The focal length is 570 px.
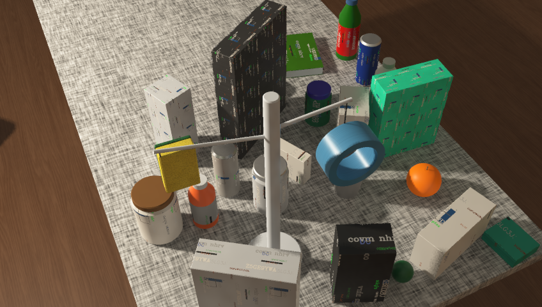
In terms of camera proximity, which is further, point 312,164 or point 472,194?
point 312,164

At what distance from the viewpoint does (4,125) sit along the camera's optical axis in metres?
2.679

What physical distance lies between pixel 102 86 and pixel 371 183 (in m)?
0.750

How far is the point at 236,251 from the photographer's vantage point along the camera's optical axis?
0.915 meters

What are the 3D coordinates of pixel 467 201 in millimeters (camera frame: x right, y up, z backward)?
(385, -93, -1114)

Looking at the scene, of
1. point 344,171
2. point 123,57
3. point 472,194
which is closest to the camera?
point 344,171

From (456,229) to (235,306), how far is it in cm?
43.8

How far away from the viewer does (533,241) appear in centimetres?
113.0

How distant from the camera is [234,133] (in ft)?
4.152

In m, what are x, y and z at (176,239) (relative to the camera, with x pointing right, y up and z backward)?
(-0.196, -0.178, -1.176)

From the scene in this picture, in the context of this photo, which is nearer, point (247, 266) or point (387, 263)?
point (247, 266)

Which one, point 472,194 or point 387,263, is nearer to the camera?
point 387,263

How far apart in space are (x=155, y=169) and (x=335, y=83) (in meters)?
0.526

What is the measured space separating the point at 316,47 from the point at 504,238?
71.3cm

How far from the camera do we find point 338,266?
3.206ft

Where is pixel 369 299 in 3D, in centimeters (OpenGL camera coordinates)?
(18.4, -27.3, -106.7)

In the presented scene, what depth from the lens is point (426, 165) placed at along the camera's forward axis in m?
1.216

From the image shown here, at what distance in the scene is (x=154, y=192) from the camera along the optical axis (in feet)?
3.609

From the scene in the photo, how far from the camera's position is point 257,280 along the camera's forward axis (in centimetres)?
88.8

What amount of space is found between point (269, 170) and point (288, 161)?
1.059ft

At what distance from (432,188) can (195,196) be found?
0.495 metres

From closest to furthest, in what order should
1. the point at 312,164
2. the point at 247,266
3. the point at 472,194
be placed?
the point at 247,266, the point at 472,194, the point at 312,164

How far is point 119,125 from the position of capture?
1.404 m
